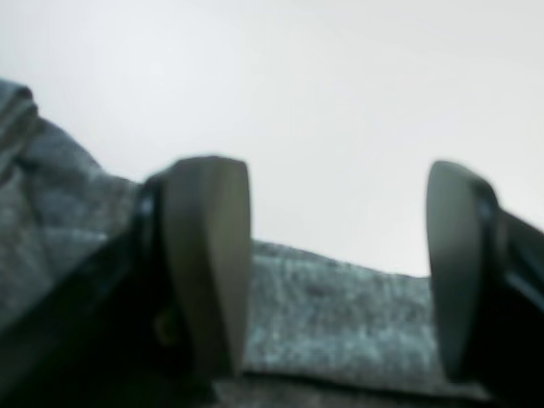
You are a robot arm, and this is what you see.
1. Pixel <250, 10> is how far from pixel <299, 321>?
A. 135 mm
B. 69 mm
A.
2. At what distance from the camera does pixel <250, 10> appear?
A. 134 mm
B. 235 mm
B.
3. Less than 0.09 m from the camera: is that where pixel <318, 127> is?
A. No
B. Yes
A.
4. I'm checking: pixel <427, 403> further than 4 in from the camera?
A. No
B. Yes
B.
